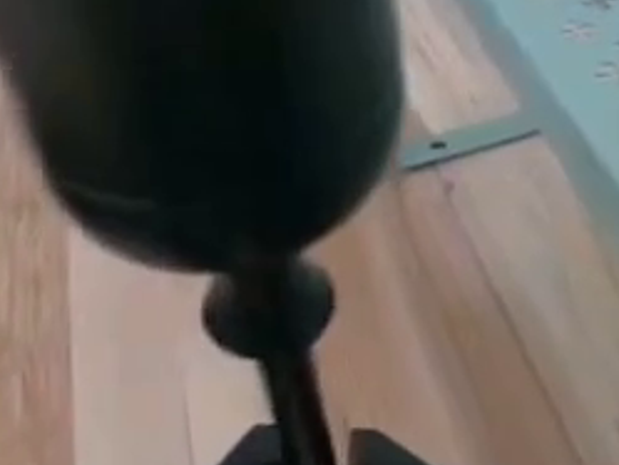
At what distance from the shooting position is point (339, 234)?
0.332m

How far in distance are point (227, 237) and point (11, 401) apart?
0.265 metres

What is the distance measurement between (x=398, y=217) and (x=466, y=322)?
5.9cm

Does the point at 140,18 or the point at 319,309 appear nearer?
the point at 140,18

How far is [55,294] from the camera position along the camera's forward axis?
0.336 metres

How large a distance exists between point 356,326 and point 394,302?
17mm

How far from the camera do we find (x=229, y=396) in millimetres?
286

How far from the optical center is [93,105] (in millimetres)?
61

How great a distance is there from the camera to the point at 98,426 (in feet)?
0.939

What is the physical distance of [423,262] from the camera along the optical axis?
1.034 ft

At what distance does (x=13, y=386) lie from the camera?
1.002ft

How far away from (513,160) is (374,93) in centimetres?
28.8

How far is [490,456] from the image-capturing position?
0.255 meters

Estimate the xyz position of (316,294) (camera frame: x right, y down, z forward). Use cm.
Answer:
(0.1, 0.6, 8.3)

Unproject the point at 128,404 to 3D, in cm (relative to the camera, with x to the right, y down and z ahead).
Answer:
(-6.7, 6.4, 29.1)

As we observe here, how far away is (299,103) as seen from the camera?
0.063m

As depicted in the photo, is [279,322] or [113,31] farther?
[279,322]

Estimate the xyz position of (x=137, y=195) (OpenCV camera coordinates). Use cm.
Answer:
(-1.4, -0.3, 6.5)

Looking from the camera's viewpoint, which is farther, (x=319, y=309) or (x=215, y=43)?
(x=319, y=309)

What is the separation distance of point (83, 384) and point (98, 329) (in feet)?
0.086

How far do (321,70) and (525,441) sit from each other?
221mm
